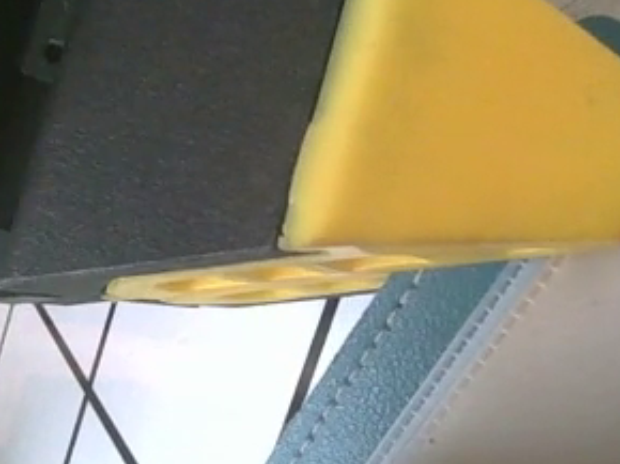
Input: What depth would a depth sensor at the camera report for point column 75, row 343?
Output: 10.6 inches
Input: Along the viewing direction, how far away is point column 16, row 287?
Output: 3.6 inches
Input: Range to point column 97, row 172?
Output: 3.4 inches
